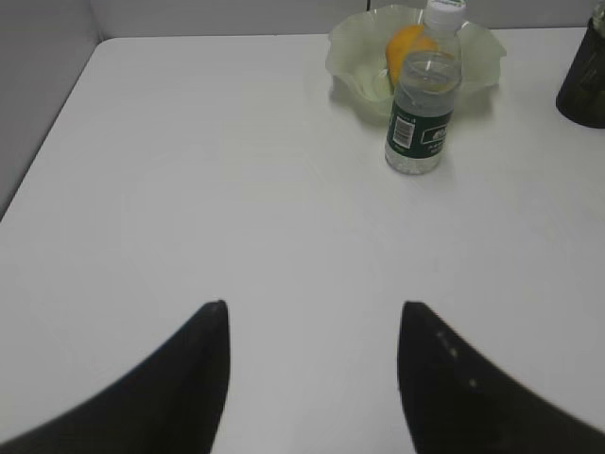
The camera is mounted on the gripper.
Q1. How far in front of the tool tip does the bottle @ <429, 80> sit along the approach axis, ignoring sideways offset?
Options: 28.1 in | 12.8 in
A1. 12.8 in

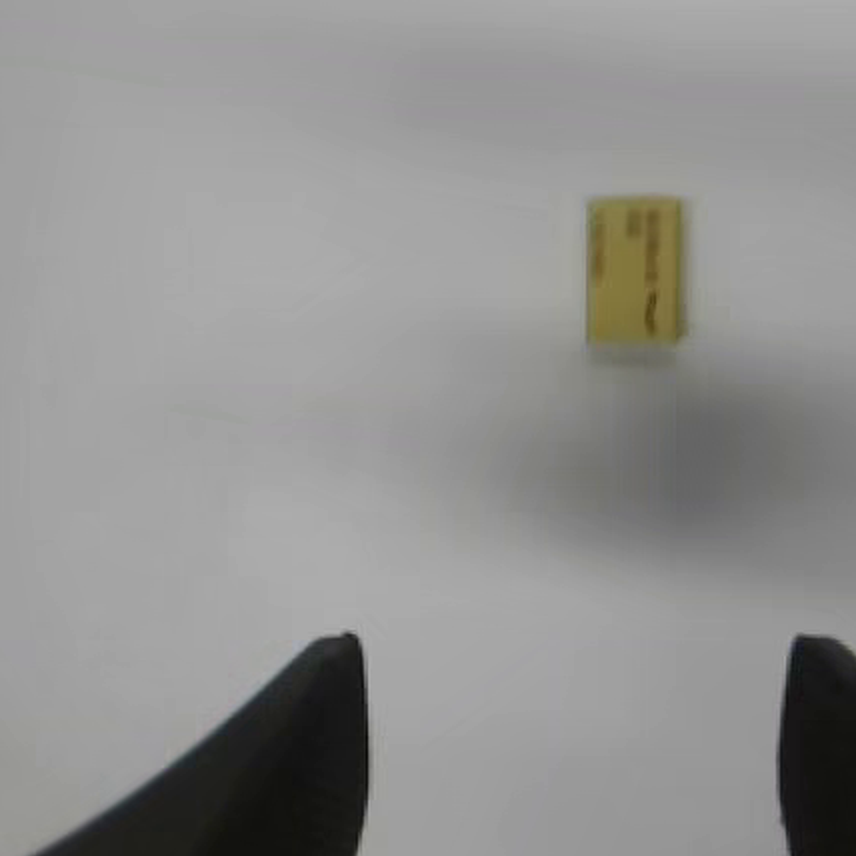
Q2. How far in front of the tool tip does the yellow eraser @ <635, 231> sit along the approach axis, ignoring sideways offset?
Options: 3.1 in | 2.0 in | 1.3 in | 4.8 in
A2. 4.8 in

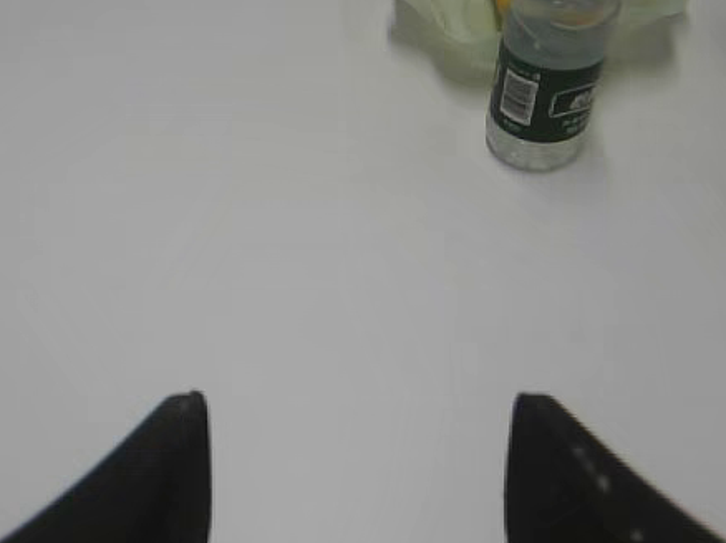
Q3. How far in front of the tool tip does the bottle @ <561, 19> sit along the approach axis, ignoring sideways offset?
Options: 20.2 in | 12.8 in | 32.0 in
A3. 12.8 in

